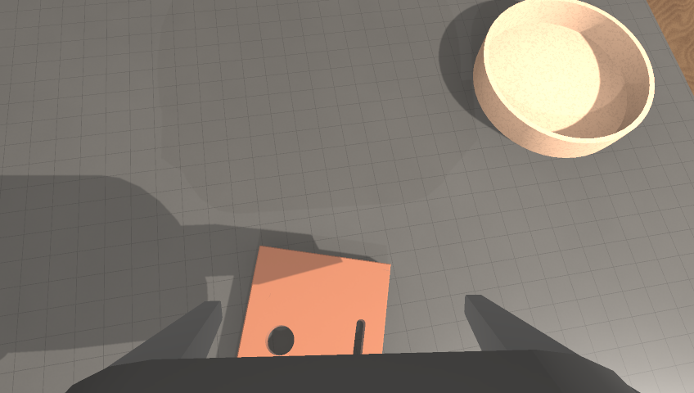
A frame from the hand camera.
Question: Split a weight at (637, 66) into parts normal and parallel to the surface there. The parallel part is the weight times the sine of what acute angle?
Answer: 89 degrees

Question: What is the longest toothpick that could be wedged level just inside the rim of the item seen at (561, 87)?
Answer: 9.2 cm

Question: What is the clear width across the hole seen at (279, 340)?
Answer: 1.3 cm

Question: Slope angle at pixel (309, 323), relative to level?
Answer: 0 degrees

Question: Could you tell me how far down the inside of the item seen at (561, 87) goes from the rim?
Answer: 1.8 cm

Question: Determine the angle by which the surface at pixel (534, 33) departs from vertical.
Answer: 90 degrees

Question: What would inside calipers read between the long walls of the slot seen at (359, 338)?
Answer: 0.4 cm

